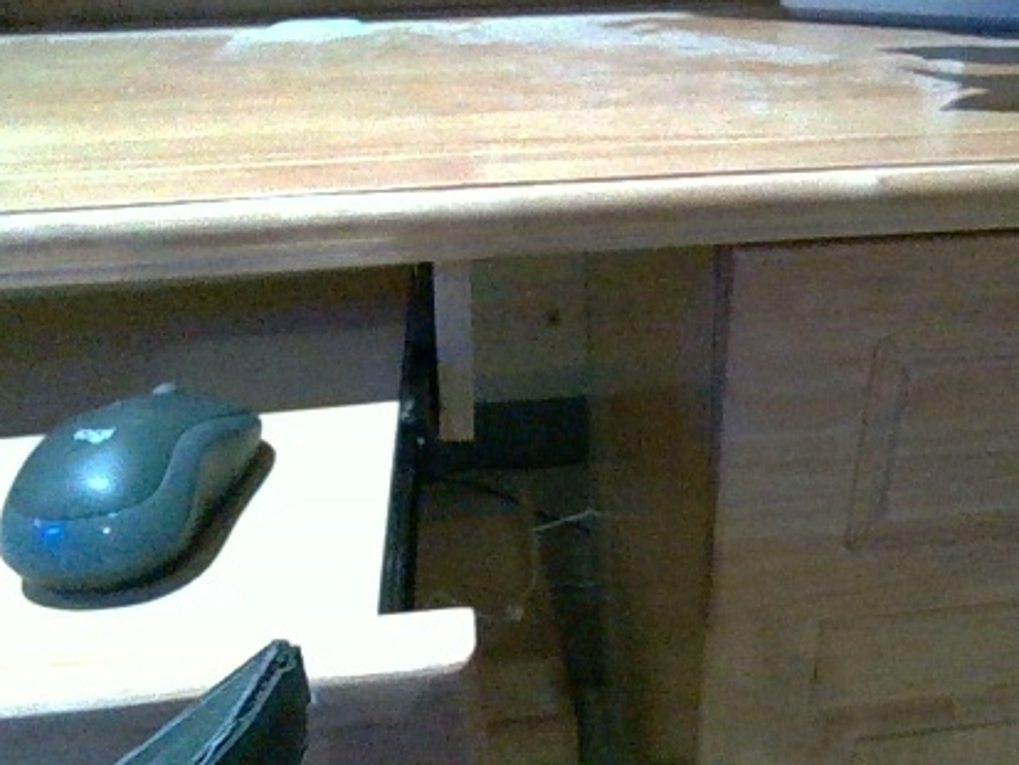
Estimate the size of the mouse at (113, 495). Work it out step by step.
True size ≈ 7.4 cm
Opposite edges: (42, 588), (192, 395)
Size in the image = √((192 - 42)² + (588 - 395)²) = 244 px
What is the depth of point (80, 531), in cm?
26.2
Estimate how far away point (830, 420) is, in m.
0.413
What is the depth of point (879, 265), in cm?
37.5
